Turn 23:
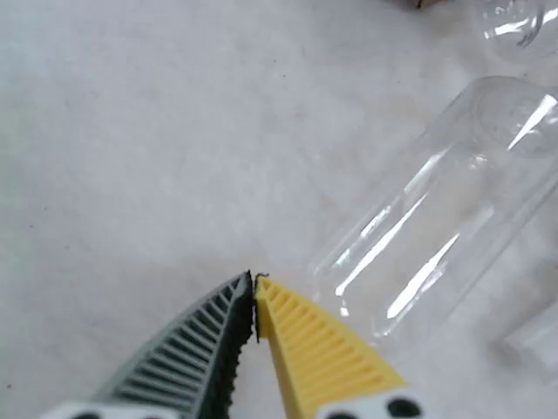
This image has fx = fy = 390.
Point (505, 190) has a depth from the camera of 14 cm.
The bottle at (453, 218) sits 14 cm from the camera.
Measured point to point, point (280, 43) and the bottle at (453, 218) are 9 cm apart.
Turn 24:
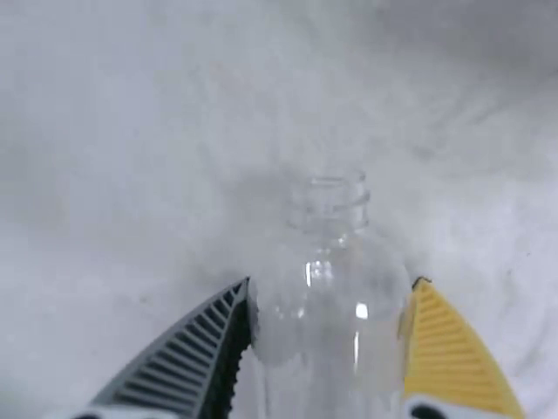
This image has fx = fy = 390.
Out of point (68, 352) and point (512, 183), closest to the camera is point (512, 183).
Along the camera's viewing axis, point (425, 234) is 13 cm out.
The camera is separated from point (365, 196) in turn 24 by 12 cm.
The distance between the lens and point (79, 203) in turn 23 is 15 cm.
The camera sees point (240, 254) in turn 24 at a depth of 13 cm.
